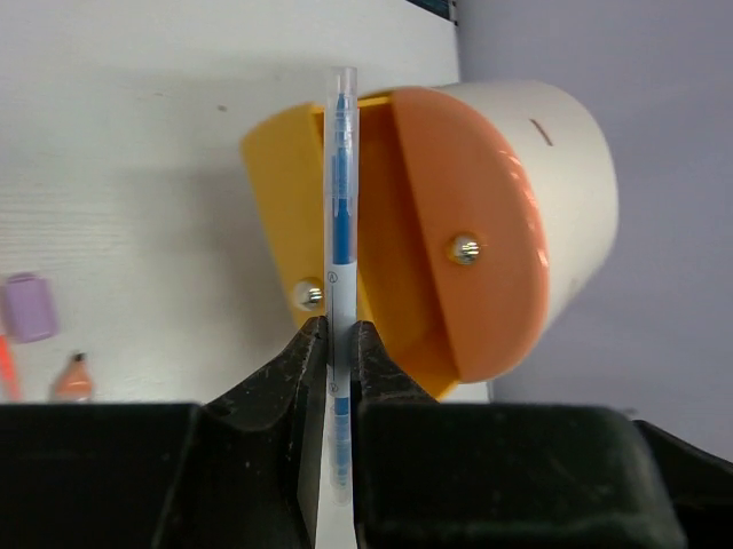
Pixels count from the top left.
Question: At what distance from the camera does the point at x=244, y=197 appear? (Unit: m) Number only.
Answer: 0.415

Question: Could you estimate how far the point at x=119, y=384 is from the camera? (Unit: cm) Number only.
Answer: 33.8

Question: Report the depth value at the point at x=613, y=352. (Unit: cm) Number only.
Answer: 61.9

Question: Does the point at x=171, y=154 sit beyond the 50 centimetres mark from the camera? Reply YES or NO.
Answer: NO

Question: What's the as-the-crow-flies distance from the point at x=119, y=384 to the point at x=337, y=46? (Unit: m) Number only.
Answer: 0.407

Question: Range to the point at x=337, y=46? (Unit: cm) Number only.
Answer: 49.8

